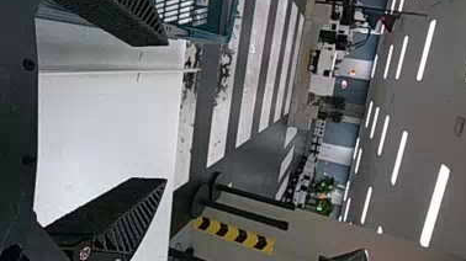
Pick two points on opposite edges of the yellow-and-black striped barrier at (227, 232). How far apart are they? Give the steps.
Real size ≈ 78.1 cm
Edges: (194, 222), (272, 247)
Size in pixels = √((272 − 194)² + (247 − 222)²) = 82 px
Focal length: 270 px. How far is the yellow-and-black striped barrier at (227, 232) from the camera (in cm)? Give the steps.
Distance = focal length × real size / size in pixels = 270 × 78.1 / 82 = 257.2 cm
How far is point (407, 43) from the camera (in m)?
7.48
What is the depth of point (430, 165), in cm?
417.8
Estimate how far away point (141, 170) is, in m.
0.53
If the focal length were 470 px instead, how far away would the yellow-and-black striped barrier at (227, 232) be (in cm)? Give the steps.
Distance = focal length × real size / size in pixels = 470 × 78.1 / 82 = 447.6 cm
